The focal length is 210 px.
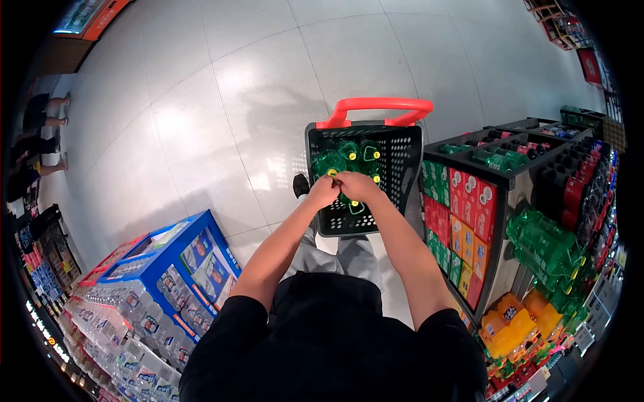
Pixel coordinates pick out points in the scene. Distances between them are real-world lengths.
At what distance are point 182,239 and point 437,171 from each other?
141.0 centimetres

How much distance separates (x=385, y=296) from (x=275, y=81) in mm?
1204

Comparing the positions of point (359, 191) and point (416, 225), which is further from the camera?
point (416, 225)

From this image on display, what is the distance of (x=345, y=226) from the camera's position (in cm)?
89.6

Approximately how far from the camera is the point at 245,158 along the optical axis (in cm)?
120.9

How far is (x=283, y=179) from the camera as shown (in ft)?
4.087

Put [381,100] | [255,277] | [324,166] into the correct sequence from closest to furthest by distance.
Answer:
1. [255,277]
2. [381,100]
3. [324,166]

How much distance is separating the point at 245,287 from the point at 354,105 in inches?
15.89

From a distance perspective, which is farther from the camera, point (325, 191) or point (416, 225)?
point (416, 225)

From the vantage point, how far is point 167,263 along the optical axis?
0.764 meters

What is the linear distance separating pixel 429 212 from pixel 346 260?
0.729m

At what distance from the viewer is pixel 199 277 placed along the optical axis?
1054 millimetres

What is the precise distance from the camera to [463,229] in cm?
77.0

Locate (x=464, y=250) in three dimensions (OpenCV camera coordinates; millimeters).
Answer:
(701, 260, 802)

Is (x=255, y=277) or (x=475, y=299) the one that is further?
(x=475, y=299)

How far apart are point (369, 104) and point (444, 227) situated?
0.882m

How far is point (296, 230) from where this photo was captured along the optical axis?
0.421 metres

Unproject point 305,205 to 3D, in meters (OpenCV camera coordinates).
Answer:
(-0.038, 0.018, 0.487)

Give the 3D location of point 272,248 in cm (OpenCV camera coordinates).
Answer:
(-9.2, 9.7, 37.3)

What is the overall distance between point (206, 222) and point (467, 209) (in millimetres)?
1510

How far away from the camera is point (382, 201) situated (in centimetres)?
46.4

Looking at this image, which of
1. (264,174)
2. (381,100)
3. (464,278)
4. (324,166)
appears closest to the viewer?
(381,100)

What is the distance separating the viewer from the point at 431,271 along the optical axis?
1.068 feet
